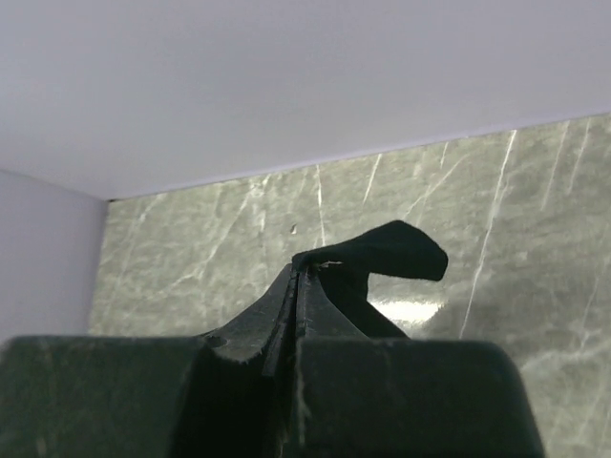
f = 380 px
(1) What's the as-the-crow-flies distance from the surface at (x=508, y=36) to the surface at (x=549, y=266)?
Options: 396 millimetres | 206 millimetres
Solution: 206 millimetres
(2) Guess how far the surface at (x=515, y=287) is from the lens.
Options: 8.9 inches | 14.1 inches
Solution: 14.1 inches
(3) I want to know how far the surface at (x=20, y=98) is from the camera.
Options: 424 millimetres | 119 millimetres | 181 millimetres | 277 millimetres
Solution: 424 millimetres
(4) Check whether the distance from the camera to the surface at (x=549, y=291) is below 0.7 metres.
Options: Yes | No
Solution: Yes
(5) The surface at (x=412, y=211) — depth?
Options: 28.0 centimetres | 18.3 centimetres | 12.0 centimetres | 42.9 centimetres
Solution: 42.9 centimetres
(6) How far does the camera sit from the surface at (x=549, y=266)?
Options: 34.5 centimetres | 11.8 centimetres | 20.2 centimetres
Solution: 34.5 centimetres
